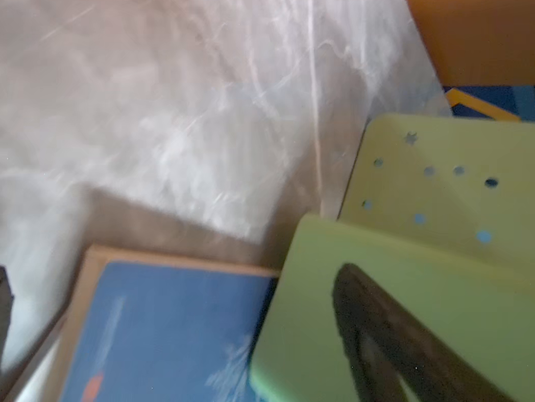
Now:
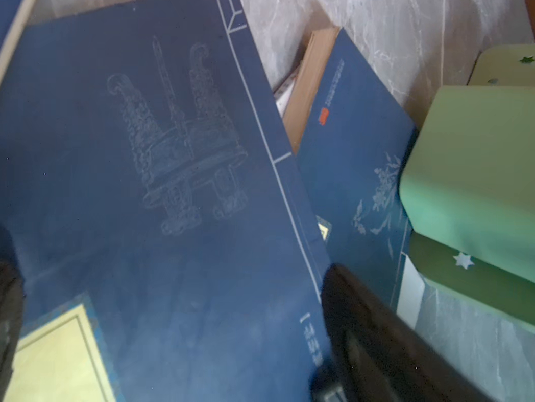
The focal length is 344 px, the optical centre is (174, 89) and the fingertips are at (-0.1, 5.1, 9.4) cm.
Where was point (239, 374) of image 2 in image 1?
out of view
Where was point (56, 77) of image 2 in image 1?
out of view
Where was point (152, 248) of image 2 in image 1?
out of view
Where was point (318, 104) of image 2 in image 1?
[80, 378]
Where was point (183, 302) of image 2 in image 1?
out of view
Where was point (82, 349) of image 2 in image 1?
out of view
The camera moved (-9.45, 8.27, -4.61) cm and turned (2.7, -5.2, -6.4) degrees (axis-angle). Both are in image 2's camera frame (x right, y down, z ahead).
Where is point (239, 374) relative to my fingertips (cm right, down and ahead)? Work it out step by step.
In image 1: out of view, so can't triangulate
Depth ≈ 12.0 cm
Right of the camera ≈ 2.3 cm
Down from the camera ≈ 9.3 cm
From the fingertips = (right, down, depth) − fingertips = (2.3, 9.3, 12.0) − (-0.1, 5.1, 9.4) = (2.4, 4.2, 2.6) cm
Is that point where the fingertips would close? no
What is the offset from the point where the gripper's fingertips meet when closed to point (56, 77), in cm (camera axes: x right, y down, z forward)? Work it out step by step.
In image 1: out of view, so can't triangulate
Depth ≈ 9.8 cm
Right of the camera = (x − centre x) × depth / focal length = (56 − 174) × 9.8 / 344 = -3.4 cm
Down from the camera = (y − centre y) × depth / focal length = (77 − 89) × 9.8 / 344 = -0.3 cm
From the fingertips = (right, down, depth) − fingertips = (-3.4, -0.3, 9.8) − (-0.1, 5.1, 9.4) = (-3.3, -5.4, 0.4) cm
Is that point where the fingertips would close? no
